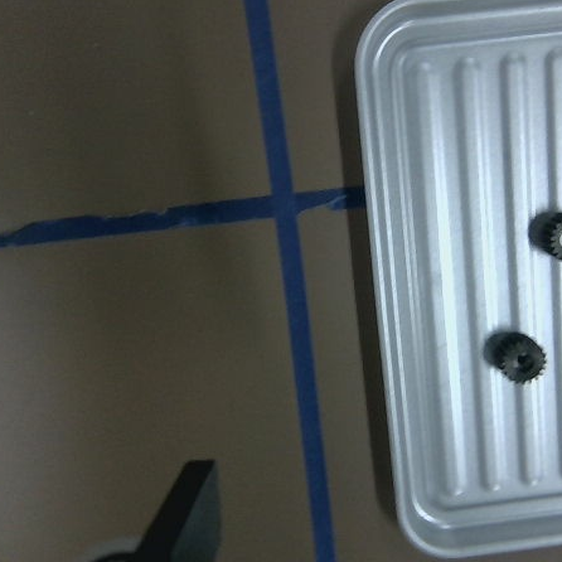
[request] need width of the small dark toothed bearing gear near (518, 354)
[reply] It's about 2.3 cm across.
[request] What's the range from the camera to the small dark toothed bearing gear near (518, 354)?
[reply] It's about 27.0 cm away.
